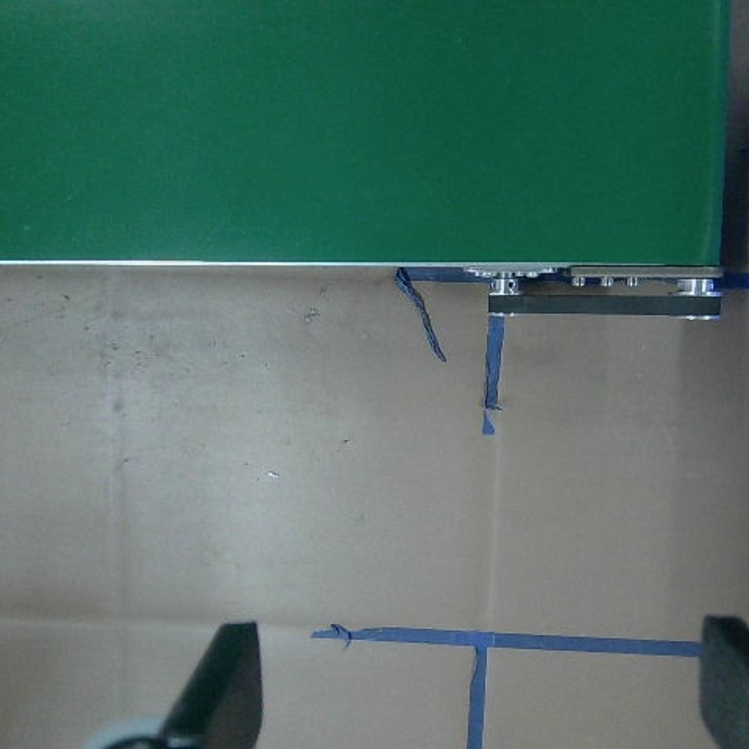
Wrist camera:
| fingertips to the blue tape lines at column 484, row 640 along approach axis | 12.0 inches |
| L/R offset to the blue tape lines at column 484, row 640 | 1.1 inches to the right |
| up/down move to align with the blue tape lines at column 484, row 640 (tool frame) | 6.0 inches down |
